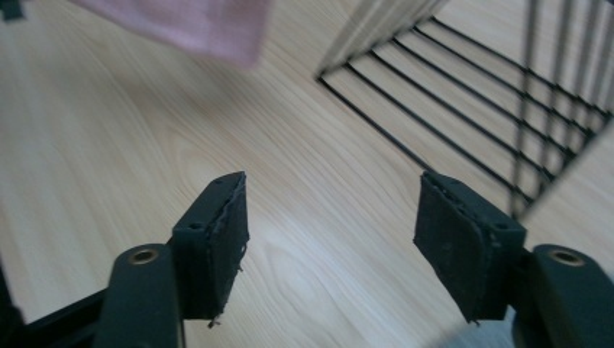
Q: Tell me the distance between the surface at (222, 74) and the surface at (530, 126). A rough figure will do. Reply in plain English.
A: The estimated distance from the surface at (530, 126) to the surface at (222, 74) is 264 mm.
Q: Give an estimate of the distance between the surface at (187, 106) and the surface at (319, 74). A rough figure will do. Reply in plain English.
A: The straight-line distance between the surface at (187, 106) and the surface at (319, 74) is 118 mm.
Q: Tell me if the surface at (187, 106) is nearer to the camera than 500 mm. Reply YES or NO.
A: YES
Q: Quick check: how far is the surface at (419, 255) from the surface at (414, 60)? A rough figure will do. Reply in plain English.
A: The surface at (419, 255) and the surface at (414, 60) are 190 mm apart.
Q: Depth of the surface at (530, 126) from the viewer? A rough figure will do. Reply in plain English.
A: The camera is separated from the surface at (530, 126) by 250 mm.
